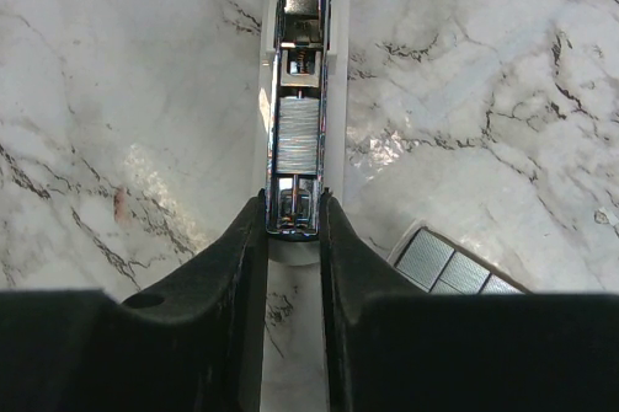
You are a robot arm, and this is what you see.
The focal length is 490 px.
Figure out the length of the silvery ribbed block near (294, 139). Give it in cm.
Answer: 2.2 centimeters
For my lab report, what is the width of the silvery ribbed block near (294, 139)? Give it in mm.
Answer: 12 millimeters
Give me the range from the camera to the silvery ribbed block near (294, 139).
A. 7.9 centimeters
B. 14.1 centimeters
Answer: B
